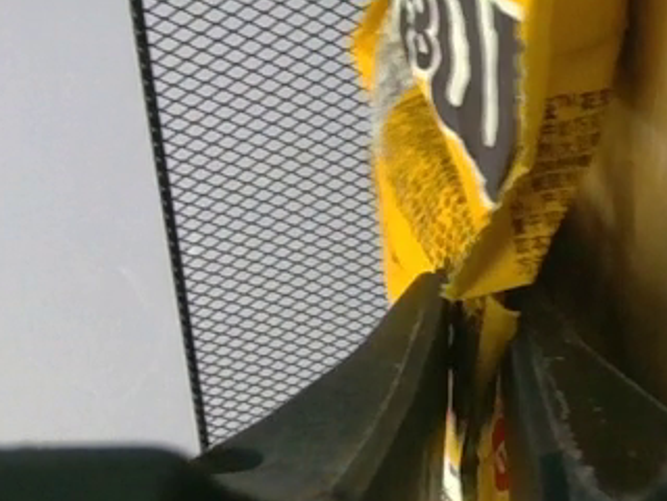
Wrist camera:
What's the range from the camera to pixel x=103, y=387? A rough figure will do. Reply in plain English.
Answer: Roughly 501 mm from the viewpoint.
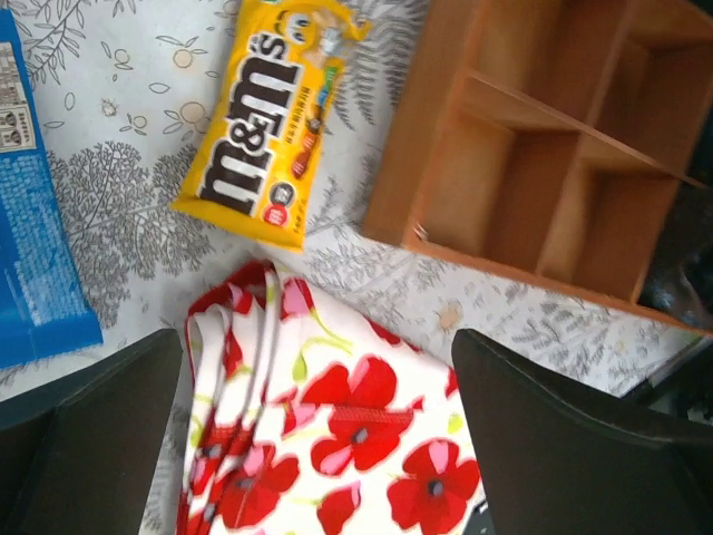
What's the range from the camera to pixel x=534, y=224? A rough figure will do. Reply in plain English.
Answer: Roughly 279 mm from the viewpoint.
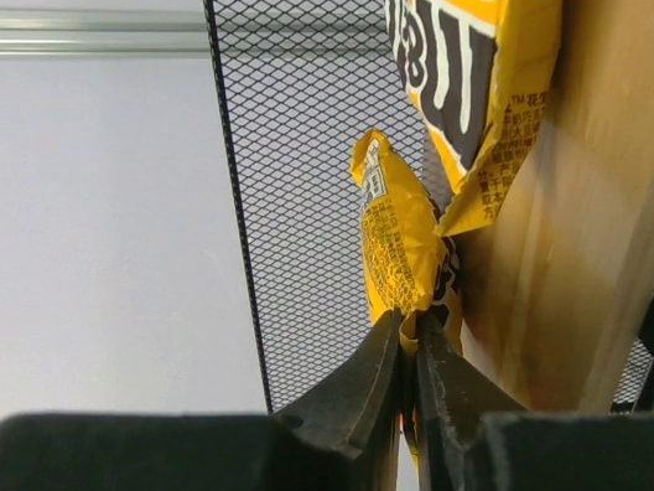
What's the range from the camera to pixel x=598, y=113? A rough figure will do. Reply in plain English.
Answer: Roughly 79 mm from the viewpoint.
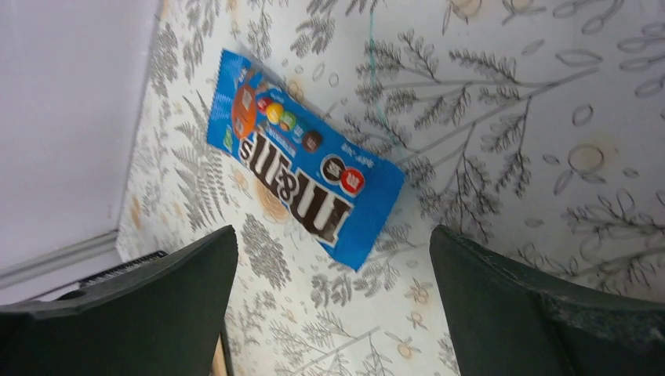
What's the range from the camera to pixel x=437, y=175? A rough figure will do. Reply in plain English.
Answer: Roughly 144 mm from the viewpoint.
